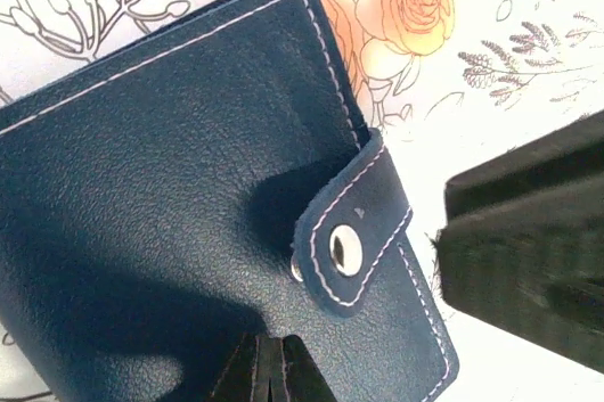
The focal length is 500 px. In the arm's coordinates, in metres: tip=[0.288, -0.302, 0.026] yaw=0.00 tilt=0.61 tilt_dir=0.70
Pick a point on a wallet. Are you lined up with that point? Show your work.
Wallet: at (168, 210)
Where the gripper would land if it went straight down: (232, 331)
Error right in the image ≈ -0.019 m
Error up in the image ≈ 0.030 m
Image right, in the arm's axes = (cos(yaw), sin(yaw)) = (cos(0.00), sin(0.00)) = (1.000, 0.000)
Image up, in the arm's axes = (-sin(yaw), cos(yaw)) = (0.000, 1.000)
Move = error right * image right + error up * image up = -0.019 * (1.000, 0.000) + 0.030 * (0.000, 1.000) = (-0.019, 0.030) m
Target = tip + move = (0.288, -0.302) + (-0.019, 0.030) = (0.269, -0.272) m
Distance to move = sqrt((-0.019)^2 + 0.030^2) = 0.036 m
Lined up (within 0.02 m)? 0.036 >= 0.02, so no
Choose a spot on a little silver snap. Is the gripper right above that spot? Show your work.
Little silver snap: at (345, 240)
Where the gripper would land if it went straight down: (232, 331)
Error right in the image ≈ 0.014 m
Error up in the image ≈ 0.023 m
Image right, in the arm's axes = (cos(yaw), sin(yaw)) = (cos(0.00), sin(0.00)) = (1.000, 0.000)
Image up, in the arm's axes = (-sin(yaw), cos(yaw)) = (0.000, 1.000)
Move = error right * image right + error up * image up = 0.014 * (1.000, 0.000) + 0.023 * (0.000, 1.000) = (0.014, 0.023) m
Target = tip + move = (0.288, -0.302) + (0.014, 0.023) = (0.302, -0.279) m
Distance to move = sqrt(0.014^2 + 0.023^2) = 0.027 m
Lined up (within 0.02 m)? 0.027 >= 0.02, so no
